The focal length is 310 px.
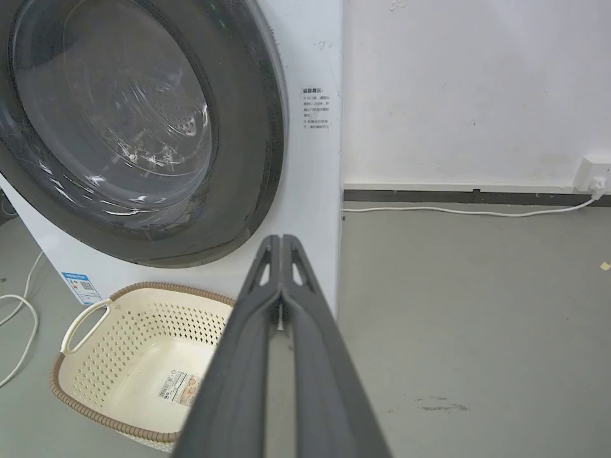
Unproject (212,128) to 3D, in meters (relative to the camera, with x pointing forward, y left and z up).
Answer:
(0.359, 0.111, 0.120)

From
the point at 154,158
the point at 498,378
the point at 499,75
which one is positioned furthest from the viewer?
the point at 499,75

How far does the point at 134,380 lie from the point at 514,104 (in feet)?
3.583

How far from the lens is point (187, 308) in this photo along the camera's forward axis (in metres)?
0.598

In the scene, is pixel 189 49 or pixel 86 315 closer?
pixel 189 49

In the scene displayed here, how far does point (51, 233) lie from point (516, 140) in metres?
1.140

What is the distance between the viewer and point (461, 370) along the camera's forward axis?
23.72 inches

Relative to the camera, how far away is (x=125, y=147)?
1.533 feet

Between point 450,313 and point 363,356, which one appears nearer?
point 363,356

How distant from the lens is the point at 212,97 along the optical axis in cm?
33.6

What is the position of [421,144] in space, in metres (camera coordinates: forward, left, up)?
(0.920, -0.324, 0.241)

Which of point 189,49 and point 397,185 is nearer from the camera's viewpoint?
point 189,49

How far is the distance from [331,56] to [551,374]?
25.91 inches

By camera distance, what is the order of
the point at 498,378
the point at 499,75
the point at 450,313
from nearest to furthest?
1. the point at 498,378
2. the point at 450,313
3. the point at 499,75

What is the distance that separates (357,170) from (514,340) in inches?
23.09

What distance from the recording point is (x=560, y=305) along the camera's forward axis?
704 mm

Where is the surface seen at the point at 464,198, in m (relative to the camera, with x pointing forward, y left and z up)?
(0.991, -0.476, 0.092)

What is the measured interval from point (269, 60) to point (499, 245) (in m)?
0.810

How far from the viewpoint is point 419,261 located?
83.1 cm

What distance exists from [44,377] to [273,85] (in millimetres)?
741

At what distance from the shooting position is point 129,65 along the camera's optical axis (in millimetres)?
389

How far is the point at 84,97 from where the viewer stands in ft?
1.393

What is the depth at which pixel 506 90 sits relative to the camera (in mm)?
812
